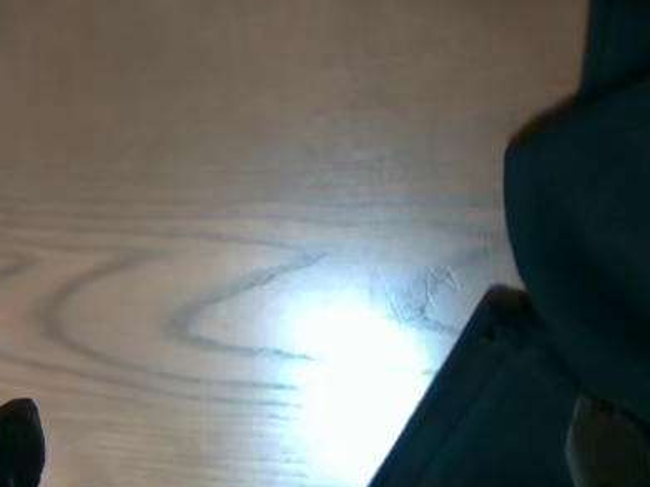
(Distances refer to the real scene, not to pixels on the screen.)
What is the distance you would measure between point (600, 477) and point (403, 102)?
0.657ft

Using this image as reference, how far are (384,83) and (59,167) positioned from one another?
197 millimetres

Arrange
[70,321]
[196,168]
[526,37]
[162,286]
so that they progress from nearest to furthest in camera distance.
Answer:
[526,37], [196,168], [162,286], [70,321]

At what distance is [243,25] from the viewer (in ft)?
0.878

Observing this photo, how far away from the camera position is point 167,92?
286mm

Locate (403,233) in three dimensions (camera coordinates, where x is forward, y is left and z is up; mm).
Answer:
(271, -38, 5)

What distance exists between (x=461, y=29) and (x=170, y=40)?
147 mm

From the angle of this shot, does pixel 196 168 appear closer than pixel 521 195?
No

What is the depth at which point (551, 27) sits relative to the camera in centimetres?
23.5

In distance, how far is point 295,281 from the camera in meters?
0.291

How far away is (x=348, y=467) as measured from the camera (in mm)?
309

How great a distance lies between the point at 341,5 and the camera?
254mm

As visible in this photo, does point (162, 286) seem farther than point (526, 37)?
Yes

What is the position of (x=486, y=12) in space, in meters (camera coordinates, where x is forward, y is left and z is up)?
(0.240, -0.071, 0.102)

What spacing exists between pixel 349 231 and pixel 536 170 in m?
0.092

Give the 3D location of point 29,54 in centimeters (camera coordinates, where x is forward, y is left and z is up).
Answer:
(30.2, 17.1, 10.9)

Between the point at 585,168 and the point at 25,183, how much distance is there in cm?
30.9

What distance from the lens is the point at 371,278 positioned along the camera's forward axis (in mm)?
280

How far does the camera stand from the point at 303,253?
286 millimetres

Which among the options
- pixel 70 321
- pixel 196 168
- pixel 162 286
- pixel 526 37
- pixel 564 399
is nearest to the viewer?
pixel 526 37

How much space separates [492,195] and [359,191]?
0.063 meters

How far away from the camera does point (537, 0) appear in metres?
0.234

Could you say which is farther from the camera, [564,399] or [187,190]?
[187,190]
